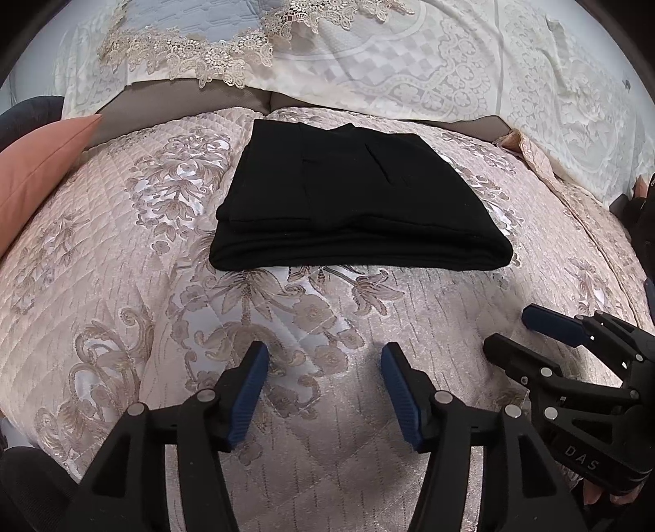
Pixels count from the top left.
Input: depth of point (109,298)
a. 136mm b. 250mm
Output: a.
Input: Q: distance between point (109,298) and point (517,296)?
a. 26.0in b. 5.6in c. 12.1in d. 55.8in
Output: c.
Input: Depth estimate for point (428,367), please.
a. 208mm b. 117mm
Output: b.
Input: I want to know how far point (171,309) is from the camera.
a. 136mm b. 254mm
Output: a.
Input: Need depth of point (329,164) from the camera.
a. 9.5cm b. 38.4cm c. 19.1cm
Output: c.
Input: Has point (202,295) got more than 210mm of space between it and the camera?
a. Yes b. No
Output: b.
